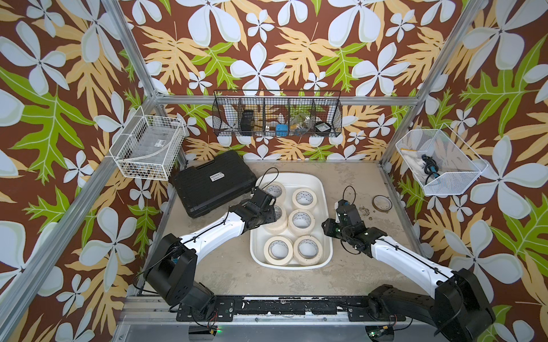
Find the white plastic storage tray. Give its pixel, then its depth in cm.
(299, 237), 86.6 cm
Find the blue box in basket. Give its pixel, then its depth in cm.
(282, 129), 96.9 cm
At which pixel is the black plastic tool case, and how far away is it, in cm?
(209, 185), 105.1 cm
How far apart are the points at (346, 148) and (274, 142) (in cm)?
42.1
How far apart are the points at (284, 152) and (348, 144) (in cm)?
37.5
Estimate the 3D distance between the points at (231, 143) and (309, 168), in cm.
46.9
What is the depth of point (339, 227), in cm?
74.8
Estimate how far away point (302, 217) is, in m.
0.97
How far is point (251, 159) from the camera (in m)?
1.28
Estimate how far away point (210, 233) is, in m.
0.51
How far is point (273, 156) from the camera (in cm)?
125.4
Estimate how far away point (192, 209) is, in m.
0.95
